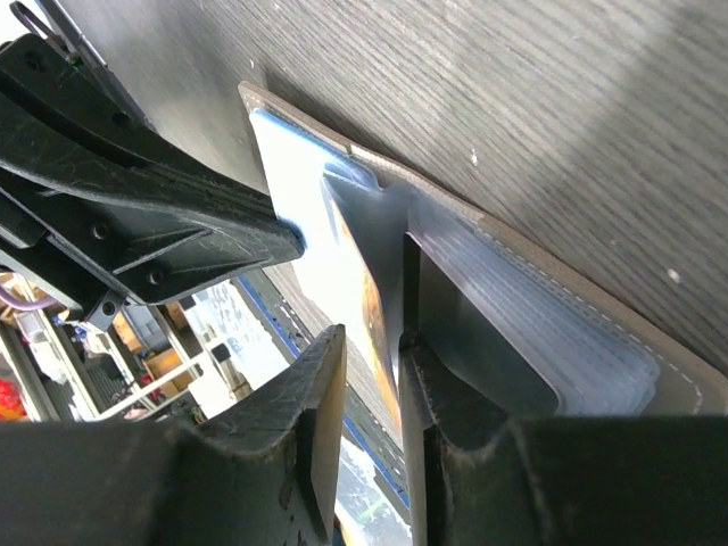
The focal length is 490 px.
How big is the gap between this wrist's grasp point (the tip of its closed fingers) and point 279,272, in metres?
0.154

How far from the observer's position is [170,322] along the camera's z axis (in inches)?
148.62

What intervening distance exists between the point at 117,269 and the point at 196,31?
0.328 ft

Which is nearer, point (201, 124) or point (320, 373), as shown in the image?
point (320, 373)

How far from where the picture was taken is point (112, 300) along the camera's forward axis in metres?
0.212

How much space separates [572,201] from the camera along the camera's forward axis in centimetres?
8.8

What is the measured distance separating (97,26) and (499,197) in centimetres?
37.4

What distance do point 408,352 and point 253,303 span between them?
0.287 meters

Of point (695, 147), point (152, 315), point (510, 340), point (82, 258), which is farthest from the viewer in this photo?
point (152, 315)

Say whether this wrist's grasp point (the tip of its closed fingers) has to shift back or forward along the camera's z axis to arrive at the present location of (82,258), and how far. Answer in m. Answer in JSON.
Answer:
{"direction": "forward", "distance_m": 0.044}

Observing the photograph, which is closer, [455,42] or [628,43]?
[628,43]

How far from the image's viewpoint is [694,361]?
8.2cm

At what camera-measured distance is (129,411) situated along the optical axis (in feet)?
11.611

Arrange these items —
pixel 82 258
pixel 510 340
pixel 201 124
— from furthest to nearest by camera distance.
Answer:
1. pixel 201 124
2. pixel 82 258
3. pixel 510 340

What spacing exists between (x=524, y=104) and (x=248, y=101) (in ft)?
0.404

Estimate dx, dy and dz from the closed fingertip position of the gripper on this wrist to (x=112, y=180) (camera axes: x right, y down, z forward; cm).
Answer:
(-9.0, -5.2, 2.5)

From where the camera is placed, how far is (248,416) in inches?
3.21

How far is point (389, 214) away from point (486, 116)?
46 mm

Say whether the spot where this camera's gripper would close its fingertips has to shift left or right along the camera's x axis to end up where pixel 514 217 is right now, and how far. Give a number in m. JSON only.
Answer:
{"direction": "right", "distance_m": 0.029}

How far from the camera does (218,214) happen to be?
7.08 inches

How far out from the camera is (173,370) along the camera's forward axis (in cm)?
355.1

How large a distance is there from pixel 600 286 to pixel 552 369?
0.088ft

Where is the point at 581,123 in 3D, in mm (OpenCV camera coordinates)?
(35, -24, 78)

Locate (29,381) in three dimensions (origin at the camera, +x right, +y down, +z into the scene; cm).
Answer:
(-239.6, 77.9, 356.6)

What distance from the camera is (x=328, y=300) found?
204 mm

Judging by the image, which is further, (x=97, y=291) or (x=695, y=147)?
(x=97, y=291)

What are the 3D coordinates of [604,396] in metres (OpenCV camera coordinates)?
(0.051, 0.026, 0.101)
